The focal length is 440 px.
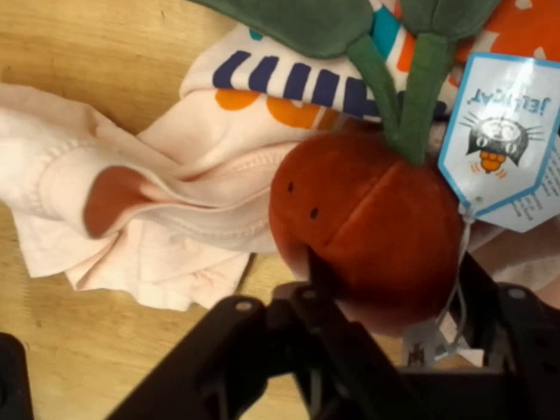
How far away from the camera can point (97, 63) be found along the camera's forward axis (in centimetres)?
22.0

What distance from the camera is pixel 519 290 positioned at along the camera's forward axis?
124mm

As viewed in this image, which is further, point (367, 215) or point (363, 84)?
point (363, 84)

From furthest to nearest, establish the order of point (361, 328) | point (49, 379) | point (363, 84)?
point (49, 379) → point (363, 84) → point (361, 328)

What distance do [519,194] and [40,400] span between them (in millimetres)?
328

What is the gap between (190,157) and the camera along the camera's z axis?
19.5 centimetres

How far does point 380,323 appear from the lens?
135mm

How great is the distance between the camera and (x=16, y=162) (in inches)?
6.63

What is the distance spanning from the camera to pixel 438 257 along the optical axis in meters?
0.129

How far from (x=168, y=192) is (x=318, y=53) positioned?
0.080 m

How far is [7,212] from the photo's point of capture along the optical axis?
0.860ft

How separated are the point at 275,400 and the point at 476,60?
0.733 feet

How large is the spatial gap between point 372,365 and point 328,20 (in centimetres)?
11.3

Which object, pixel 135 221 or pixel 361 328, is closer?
pixel 361 328

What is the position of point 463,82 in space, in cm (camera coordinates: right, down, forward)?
(5.6, -3.9, 12.9)

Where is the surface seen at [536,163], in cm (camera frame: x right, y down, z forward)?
(7.8, -1.4, 12.8)

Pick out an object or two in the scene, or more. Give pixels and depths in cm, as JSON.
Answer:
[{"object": "printed peach-beige cloth", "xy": [193, 191], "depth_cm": 18.4}, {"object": "white tag", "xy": [504, 126], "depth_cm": 12.7}, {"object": "red-orange plush toy", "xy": [365, 216], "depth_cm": 12.8}]

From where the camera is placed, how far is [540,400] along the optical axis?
75 millimetres
